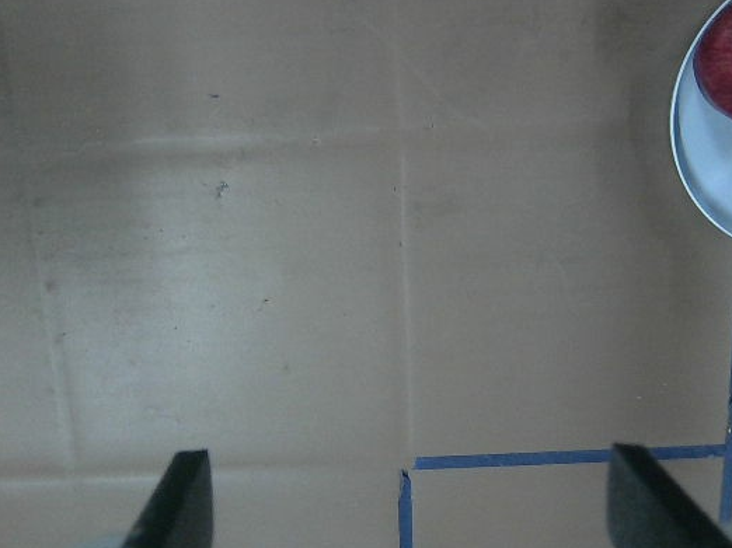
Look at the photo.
To spot the plate at x=717, y=152 near the end of an edge-to-edge sweep of the photo, should the sweep begin at the right or left edge?
Answer: left
In a selfie-style mirrored version of this photo, is the plate at x=717, y=152 on the left side?
Answer: yes
